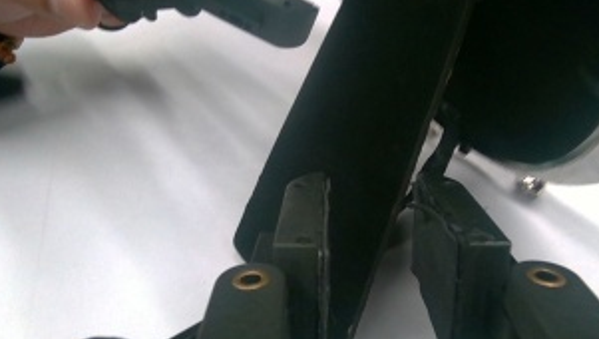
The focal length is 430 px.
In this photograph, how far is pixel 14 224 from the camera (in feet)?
0.699

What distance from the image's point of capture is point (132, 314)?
0.567 ft

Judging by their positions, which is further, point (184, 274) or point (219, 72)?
point (219, 72)

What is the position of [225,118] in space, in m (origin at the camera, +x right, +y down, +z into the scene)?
(-0.040, -0.028, 0.246)

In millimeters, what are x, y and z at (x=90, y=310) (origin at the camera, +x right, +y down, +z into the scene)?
(-83, 56, 176)

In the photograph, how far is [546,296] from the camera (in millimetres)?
62

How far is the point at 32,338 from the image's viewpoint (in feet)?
0.564

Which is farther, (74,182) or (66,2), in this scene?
(74,182)

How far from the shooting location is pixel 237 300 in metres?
0.064

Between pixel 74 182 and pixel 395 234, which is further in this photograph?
pixel 74 182

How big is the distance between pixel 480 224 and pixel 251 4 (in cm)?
11.7

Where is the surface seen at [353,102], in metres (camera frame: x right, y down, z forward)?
(0.018, -0.022, 0.144)

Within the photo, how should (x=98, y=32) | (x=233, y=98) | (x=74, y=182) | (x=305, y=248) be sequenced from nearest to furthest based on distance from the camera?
1. (x=305, y=248)
2. (x=74, y=182)
3. (x=233, y=98)
4. (x=98, y=32)

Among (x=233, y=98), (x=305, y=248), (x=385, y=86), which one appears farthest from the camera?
(x=233, y=98)

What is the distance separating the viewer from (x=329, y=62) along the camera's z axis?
0.489 feet

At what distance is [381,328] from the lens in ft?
0.506

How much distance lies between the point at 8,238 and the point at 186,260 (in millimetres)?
89

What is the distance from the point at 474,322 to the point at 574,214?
0.438ft

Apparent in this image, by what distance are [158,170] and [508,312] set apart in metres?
0.192

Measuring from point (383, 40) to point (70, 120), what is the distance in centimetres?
20.1

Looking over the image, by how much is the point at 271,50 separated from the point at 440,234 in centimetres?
23.0

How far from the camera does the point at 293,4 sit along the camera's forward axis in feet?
0.520

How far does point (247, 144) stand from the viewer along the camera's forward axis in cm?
22.9
